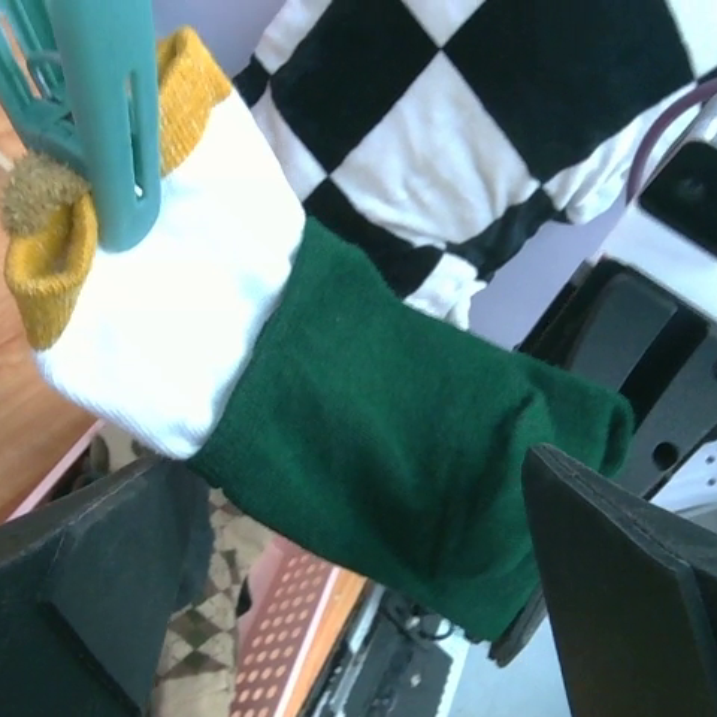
If you covered the half of the photo that does show the sock at column 229, row 336, which half would stay visible, left or right?
right
Lowering the maximum range of a depth filter until one of the teal clip at column 75, row 96 or the sock at column 229, row 336 is dropped, which goes first?
the sock
A gripper starting at the camera moves straight at a fixed speed. Which of the sock at column 229, row 336 or the teal clip at column 75, row 96 takes more time to reach?
the sock
For a grab at the centre of this view, which way should the robot correct to get the teal clip at column 75, row 96, right or left?
left
Pulling a string tight with the teal clip at column 75, row 96 as the anchor and the sock at column 229, row 336 as the far end, which way does it stretch in the image, left or right?
right
